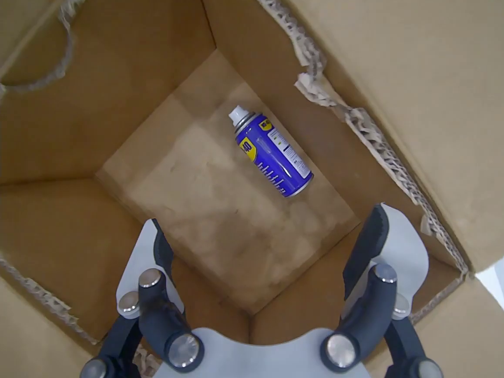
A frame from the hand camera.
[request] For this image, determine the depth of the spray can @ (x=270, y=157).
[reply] 23.0 centimetres
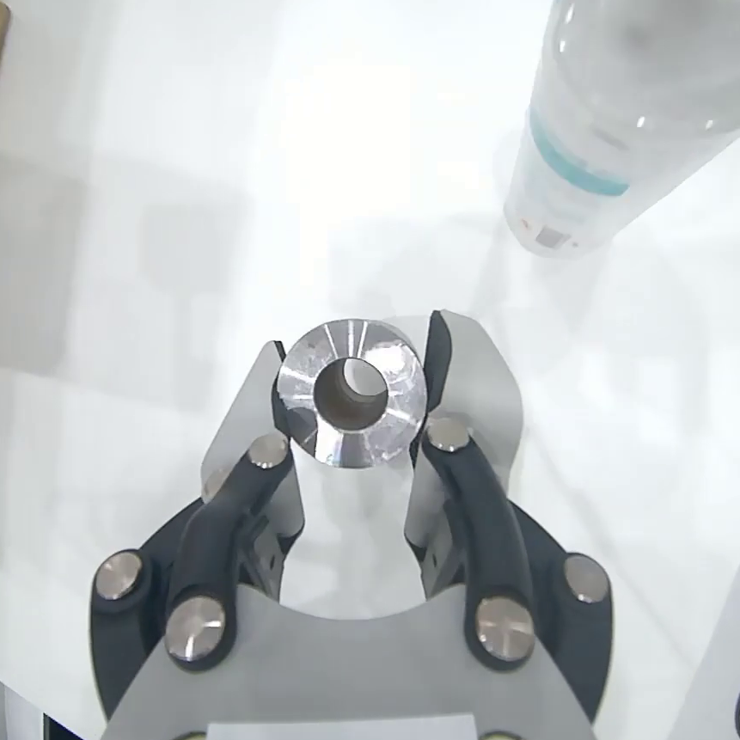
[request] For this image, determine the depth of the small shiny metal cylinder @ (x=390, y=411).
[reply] 9.8 centimetres
